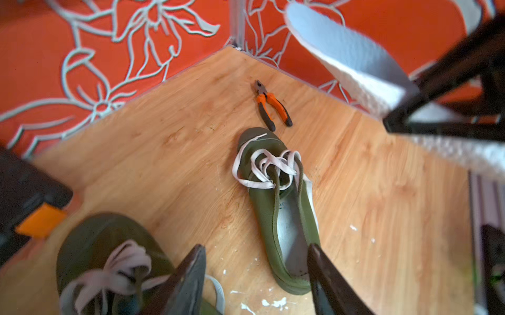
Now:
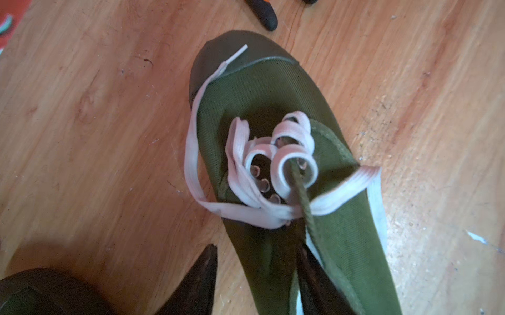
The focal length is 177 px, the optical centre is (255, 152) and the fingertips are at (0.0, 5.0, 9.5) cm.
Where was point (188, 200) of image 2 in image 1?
[221, 194]
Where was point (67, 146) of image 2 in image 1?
[153, 155]
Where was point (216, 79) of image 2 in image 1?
[253, 141]
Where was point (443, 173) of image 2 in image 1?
[339, 199]
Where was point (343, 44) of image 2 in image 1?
[300, 143]
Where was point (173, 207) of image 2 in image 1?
[212, 196]
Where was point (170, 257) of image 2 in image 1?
[204, 223]
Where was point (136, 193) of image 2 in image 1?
[191, 186]
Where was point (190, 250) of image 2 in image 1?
[217, 220]
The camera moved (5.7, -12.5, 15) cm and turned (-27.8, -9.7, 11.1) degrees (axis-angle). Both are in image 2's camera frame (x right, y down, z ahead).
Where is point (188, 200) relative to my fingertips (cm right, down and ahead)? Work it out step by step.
Same point in image 1: (221, 194)
Lens distortion: small
Without the rotation = (221, 194) rotated by (27.8, 9.7, -11.1) degrees = (252, 110)
Shift in y = 110 − 200 = -90 px
Pixels from centre = 110 − 152 = -42 px
Depth = (focal length × move down − pixels from centre × move ahead) / shift = (177 × (-12.5) − (-42) × 15) / (-90) = (-2212.5 − (-630)) / (-90) = -1582.5 / (-90) = 17.6 cm
Right of the camera ≈ -6.6 cm
Down from the camera ≈ 4.5 cm
From the fingertips = (right, down, depth) − fingertips = (-6.6, 4.5, 17.6) − (0.0, 5.0, 9.5) = (-6.6, -0.5, 8.1) cm
Between the fingers? no
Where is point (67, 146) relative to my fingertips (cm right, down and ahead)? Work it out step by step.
Same point in image 1: (153, 155)
Lens distortion: small
Without the rotation = (153, 155) rotated by (27.8, 9.7, -11.1) degrees = (177, 85)
Shift in x = 177 − 67 = 110 px
Pixels from centre = 177 − 255 = -78 px
Depth = (focal length × move right − pixels from centre × move ahead) / shift = (177 × 5.7 − (-78) × 15) / 110 = (1008.9 − (-1170)) / 110 = 2178.9 / 110 = 19.8 cm
Right of the camera = (x − centre x) × depth / focal length = (67 − 255) × 19.8 / 177 = -21.0 cm
Down from the camera = (y − centre y) × depth / focal length = (146 − 152) × 19.8 / 177 = -0.7 cm
From the fingertips = (right, down, depth) − fingertips = (-21.0, -0.7, 19.8) − (0.0, 5.0, 9.5) = (-21.0, -5.7, 10.3) cm
Between the fingers? no
